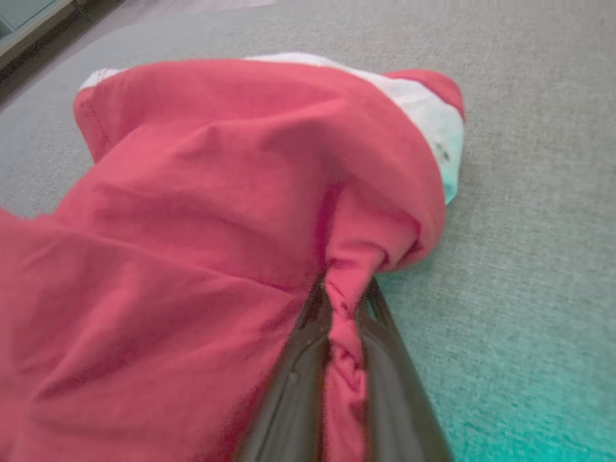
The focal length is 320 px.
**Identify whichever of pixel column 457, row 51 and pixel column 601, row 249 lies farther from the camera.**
pixel column 457, row 51

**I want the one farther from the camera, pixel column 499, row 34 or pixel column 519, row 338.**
pixel column 499, row 34

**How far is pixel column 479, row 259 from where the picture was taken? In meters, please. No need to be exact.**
~0.09 meters

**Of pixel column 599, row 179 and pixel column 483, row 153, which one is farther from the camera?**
pixel column 483, row 153

